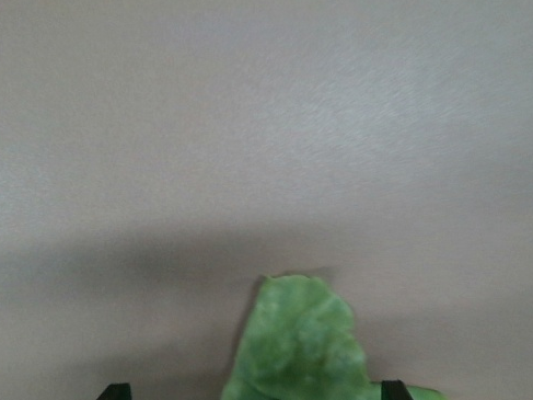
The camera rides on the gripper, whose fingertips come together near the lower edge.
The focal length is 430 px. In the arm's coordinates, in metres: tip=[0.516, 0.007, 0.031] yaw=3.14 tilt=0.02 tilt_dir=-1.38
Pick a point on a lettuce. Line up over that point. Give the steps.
Lettuce: pixel (294, 398)
Going straight down, the gripper lands at: (262, 356)
Offset right in the image ≈ 0.015 m
Offset up in the image ≈ -0.020 m
Image right, in the arm's axes = (cos(yaw), sin(yaw)) = (cos(3.14), sin(3.14)) = (-1.000, 0.002)
Image up, in the arm's axes = (-sin(yaw), cos(yaw)) = (-0.002, -1.000)
Move = offset right · image right + offset up · image up = 0.015 · (-1.000, 0.002) + (-0.020) · (-0.002, -1.000) = (-0.015, 0.020) m
New position = tip + move = (0.516, 0.007) + (-0.015, 0.020) = (0.501, 0.027) m
Distance to move = √((-0.015)² + 0.020²) = 0.025 m
Lined up to begin with (within 0.02 m)? 0.025 ≥ 0.02, so no
